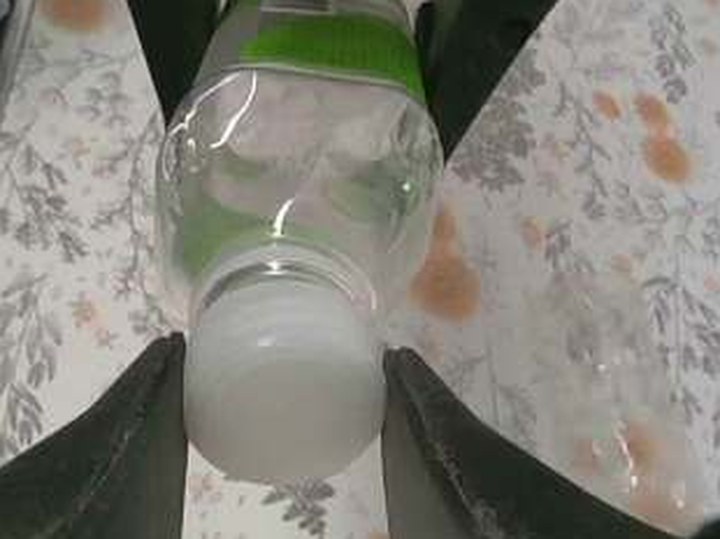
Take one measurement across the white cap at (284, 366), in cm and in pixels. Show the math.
Actual size ~ 3.3 cm
Edges: (284, 277), (284, 482)
Size in pixels = 482 - 277 = 205 px
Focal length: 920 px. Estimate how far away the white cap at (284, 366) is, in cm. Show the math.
Distance = focal length * actual size / size in pixels = 920 * 3.3 / 205 = 14.8 cm
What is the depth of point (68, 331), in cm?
43.8
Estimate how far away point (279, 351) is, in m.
0.138
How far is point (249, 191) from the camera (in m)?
0.164
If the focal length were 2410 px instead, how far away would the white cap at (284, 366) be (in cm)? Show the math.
Distance = focal length * actual size / size in pixels = 2410 * 3.3 / 205 = 38.8 cm
